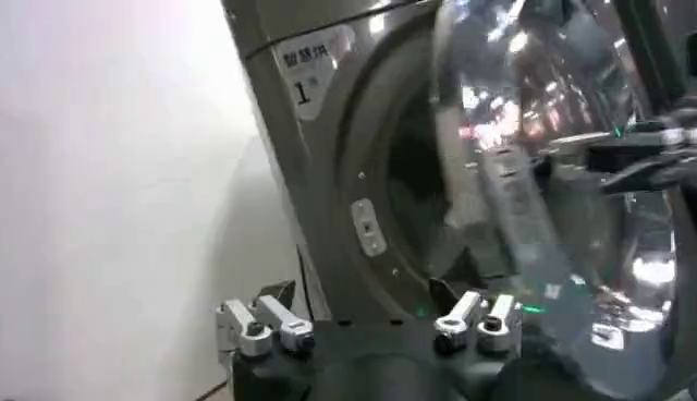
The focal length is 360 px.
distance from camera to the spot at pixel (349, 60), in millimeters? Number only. 534
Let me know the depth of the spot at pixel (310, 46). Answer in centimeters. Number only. 52.3
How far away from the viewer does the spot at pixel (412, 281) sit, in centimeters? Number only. 55.6
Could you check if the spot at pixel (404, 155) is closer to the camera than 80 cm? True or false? True.
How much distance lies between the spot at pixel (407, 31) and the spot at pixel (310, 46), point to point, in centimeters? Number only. 16.2
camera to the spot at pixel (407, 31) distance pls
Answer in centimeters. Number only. 56.8
